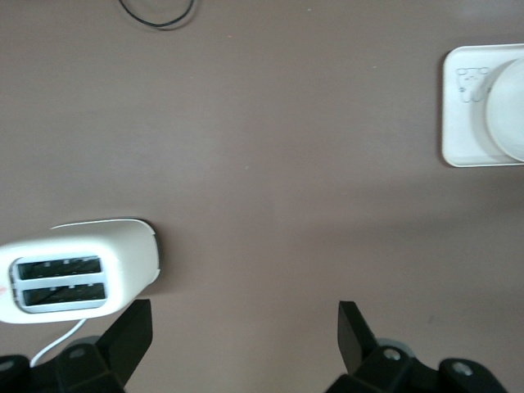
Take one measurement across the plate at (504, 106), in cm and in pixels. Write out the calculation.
Real size ≈ 15.1 cm
Edge pixels: (504, 70), (504, 151)
Size in the image = 151 - 70 = 81 px
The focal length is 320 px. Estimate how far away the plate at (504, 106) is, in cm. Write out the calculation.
Distance from the camera = focal length * real size / size in the image = 320 * 15.1 / 81 = 59.7 cm
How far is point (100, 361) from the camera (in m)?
0.100
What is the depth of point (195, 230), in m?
0.625
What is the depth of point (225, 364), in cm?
65.2
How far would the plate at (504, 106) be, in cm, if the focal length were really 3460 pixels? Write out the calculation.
Distance from the camera = focal length * real size / size in the image = 3460 * 15.1 / 81 = 645.0 cm
